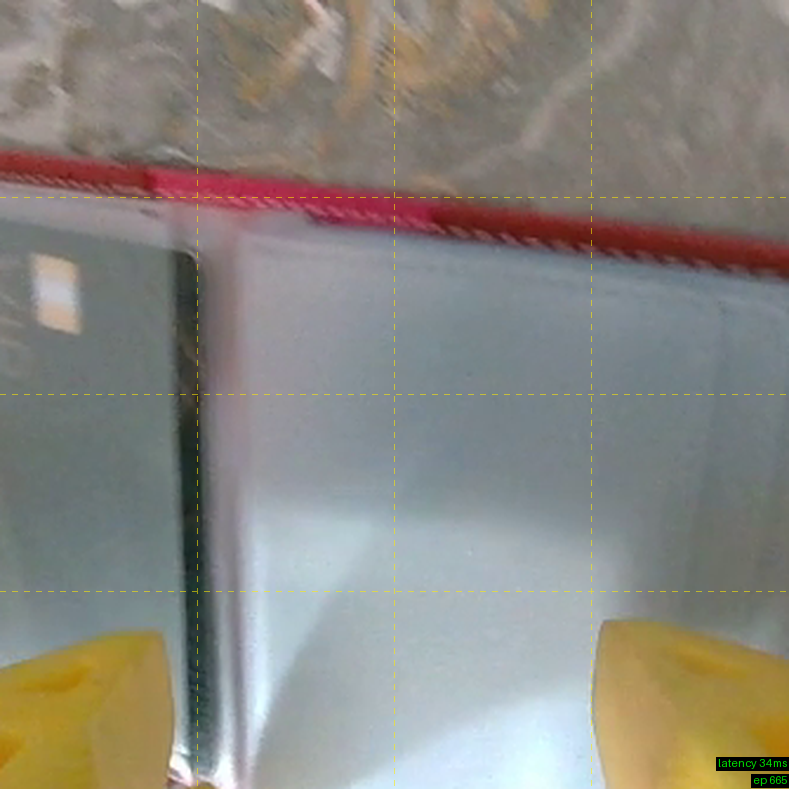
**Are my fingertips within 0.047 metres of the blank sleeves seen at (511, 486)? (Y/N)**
Y

